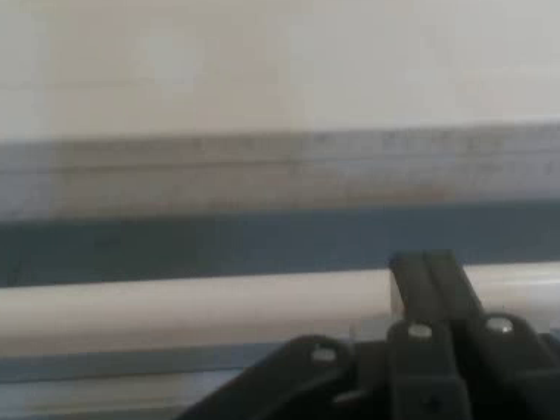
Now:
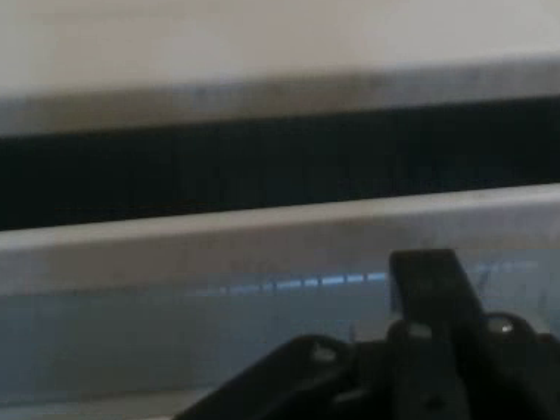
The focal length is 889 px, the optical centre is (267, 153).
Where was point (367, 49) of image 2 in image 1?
[315, 114]
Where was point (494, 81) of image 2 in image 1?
[405, 141]
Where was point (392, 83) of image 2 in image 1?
[332, 139]
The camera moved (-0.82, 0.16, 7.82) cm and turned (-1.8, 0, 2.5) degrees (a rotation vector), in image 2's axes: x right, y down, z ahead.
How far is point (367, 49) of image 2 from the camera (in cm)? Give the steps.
In image 1: (315, 114)
Lens distortion: small
Corrected for the turn = (315, 114) rotated by (1.8, 0, -2.5) degrees = (313, 84)
Shift in x = 313 - 367 = -54 px
Pixels from centre = 313 - 267 = 46 px
Depth = (focal length · move right - pixels from centre · move ahead) / shift = (889 · (-0.82) - 46 · 7.82) / (-54) = (-728.98 - 359.72) / (-54) = -1088.7 / (-54) = 20.2 cm
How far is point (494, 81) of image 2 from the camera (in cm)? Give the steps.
In image 1: (405, 141)
Lens distortion: small
Corrected for the turn = (405, 141) rotated by (1.8, 0, -2.5) degrees = (404, 107)
Shift in x = 404 - 494 = -90 px
Pixels from centre = 404 - 267 = 137 px
Depth = (focal length · move right - pixels from centre · move ahead) / shift = (889 · (-0.82) - 137 · 7.82) / (-90) = (-728.98 - 1071.34) / (-90) = -1800.32 / (-90) = 20.0 cm
